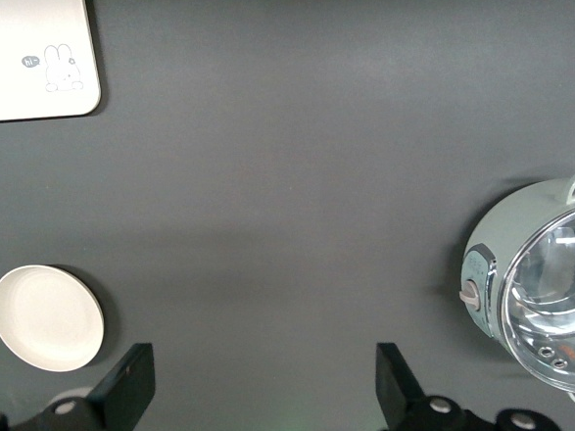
Distance between the plate at pixel (x=48, y=317) and the tray at pixel (x=25, y=50) please
Report lengths in centimeters.

~43.2cm

Distance between the spot at (x=199, y=34) and the spot at (x=461, y=235) please
Report lengths in centimeters.

~46.7cm

Distance between the spot at (x=71, y=64) and the spot at (x=526, y=241) please
Report lengths in centimeters.

~63.7cm

Distance between the spot at (x=95, y=47) and the spot at (x=304, y=165) please
Report lengths in centimeters.

~33.8cm

